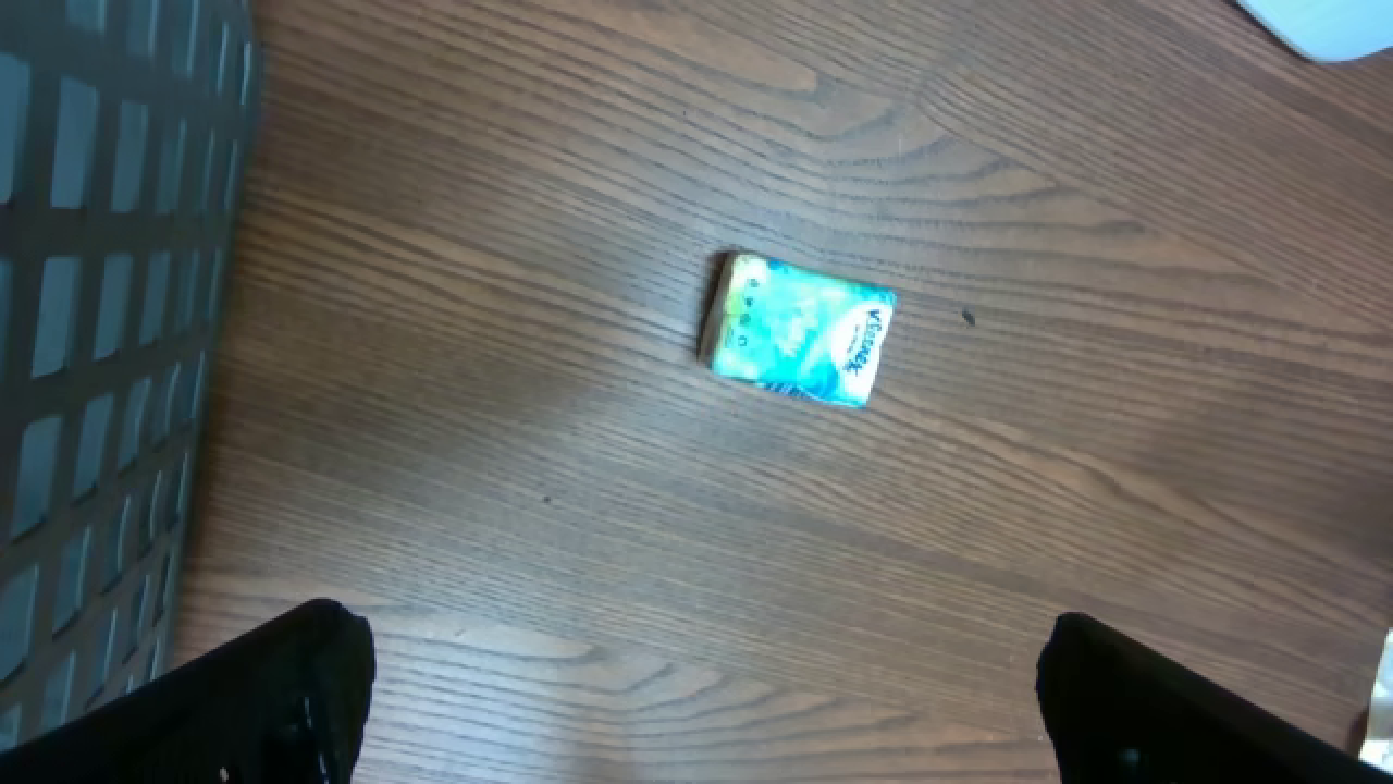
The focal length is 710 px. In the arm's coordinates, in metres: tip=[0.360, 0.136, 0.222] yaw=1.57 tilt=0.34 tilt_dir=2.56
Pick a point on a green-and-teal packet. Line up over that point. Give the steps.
Green-and-teal packet: pixel (795, 319)
Going straight down, the gripper lands at: (599, 382)
Offset right in the image ≈ 0.081 m
Offset up in the image ≈ 0.030 m
Image right, in the arm's axes = (cos(yaw), sin(yaw)) = (cos(1.57), sin(1.57)) = (0.001, 1.000)
Image up, in the arm's axes = (-sin(yaw), cos(yaw)) = (-1.000, 0.001)
Move = offset right · image right + offset up · image up = 0.081 · (0.001, 1.000) + 0.030 · (-1.000, 0.001) = (-0.030, 0.081) m
Target = tip + move = (0.360, 0.136) + (-0.030, 0.081) = (0.330, 0.217) m
Length of the move = √((-0.030)² + 0.081²) = 0.086 m
Lined up before moving (within 0.02 m)? 0.086 ≥ 0.02, so no
